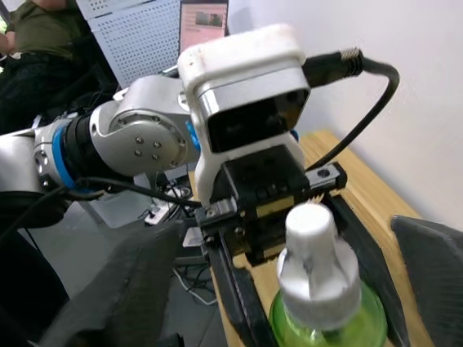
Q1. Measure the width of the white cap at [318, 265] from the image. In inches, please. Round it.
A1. ~1 in

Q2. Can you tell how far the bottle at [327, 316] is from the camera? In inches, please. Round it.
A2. ~4 in

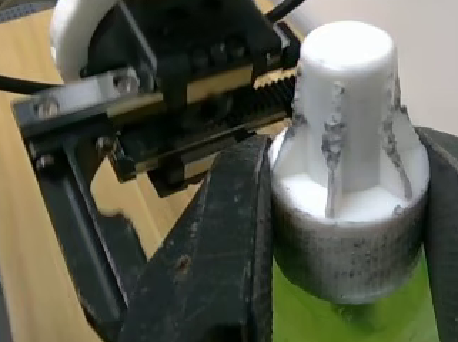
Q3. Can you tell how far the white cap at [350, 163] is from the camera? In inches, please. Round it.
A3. ~3 in

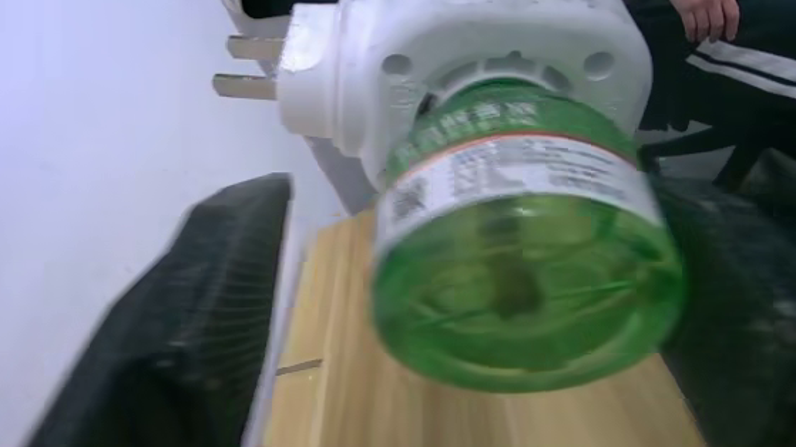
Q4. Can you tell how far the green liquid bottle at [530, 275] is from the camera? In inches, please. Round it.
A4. ~3 in

